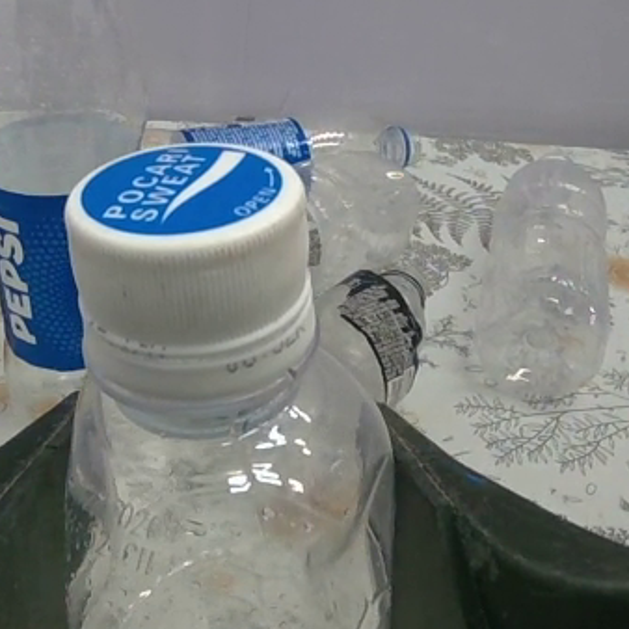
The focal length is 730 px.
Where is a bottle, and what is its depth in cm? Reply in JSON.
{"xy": [227, 503], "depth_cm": 11.2}
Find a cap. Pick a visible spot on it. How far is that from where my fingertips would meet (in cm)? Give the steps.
Where the fingertips would meet: at (233, 417), depth ≈ 14.9 cm
Cap: at (187, 233), depth ≈ 9.1 cm
Ahead = object depth − fingertip depth = 9.1 − 14.9 = -5.8 cm
Right of the fingertips ≈ -0.5 cm
Down from the fingertips ≈ -3.0 cm
Total distance = √(ahead² + right² + down²) = √((-5.8)² + (-0.5)² + (-3.0)²) = 6.5 cm
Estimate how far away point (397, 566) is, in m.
0.11
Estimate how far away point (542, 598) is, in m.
0.06
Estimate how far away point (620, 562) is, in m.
0.07
